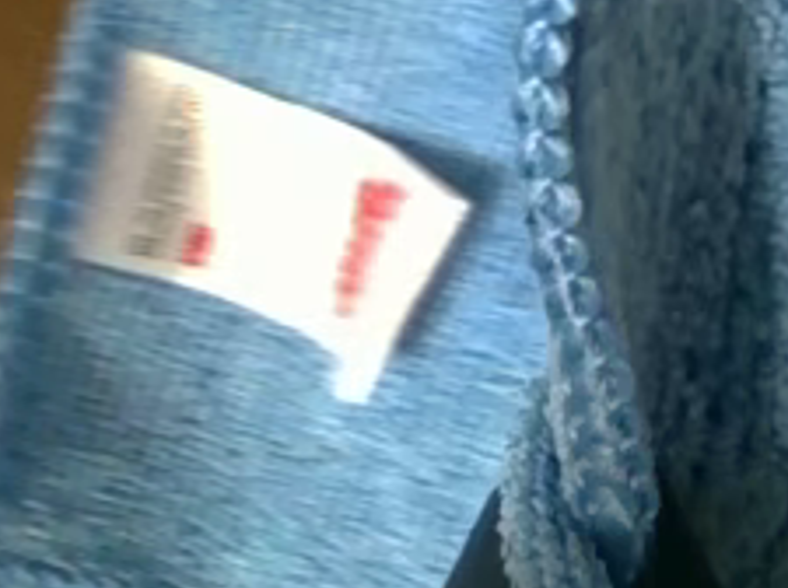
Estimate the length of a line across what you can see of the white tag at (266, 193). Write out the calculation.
Real span ≈ 2.3 cm
Edges: (211, 297), (313, 109)
Apparent span = √((313 - 211)² + (297 - 109)²) = 214 px
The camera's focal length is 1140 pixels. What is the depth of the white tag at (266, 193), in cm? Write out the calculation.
Distance = focal length · real span / apparent span = 1140 · 2.3 / 214 = 12.3 cm
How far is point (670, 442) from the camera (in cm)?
11.2
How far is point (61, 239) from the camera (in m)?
0.127
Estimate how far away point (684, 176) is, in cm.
11.6
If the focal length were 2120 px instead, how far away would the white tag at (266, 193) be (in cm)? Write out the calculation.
Distance = focal length · real span / apparent span = 2120 · 2.3 / 214 = 22.8 cm
